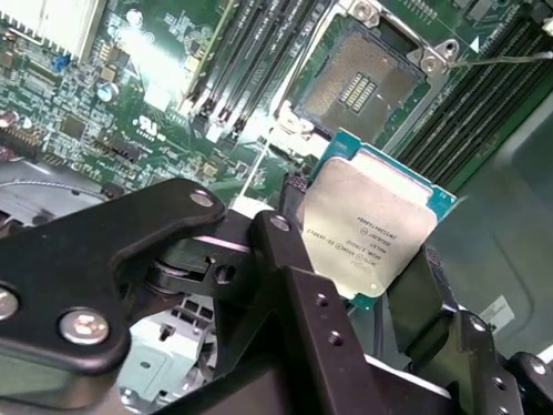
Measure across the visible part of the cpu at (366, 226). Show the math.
Physical size ≈ 4.2 cm
Edges: (307, 190), (413, 255)
Size in the image = √((413 - 307)² + (255 - 190)²) = 124 px
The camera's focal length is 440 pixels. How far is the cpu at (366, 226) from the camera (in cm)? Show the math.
Distance from the camera = focal length · physical size / size in the image = 440 · 4.2 / 124 = 14.9 cm
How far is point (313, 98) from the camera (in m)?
0.251
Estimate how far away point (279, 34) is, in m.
0.233
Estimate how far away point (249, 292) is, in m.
0.116
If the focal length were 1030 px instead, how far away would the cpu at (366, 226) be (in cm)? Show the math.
Distance from the camera = focal length · physical size / size in the image = 1030 · 4.2 / 124 = 34.9 cm
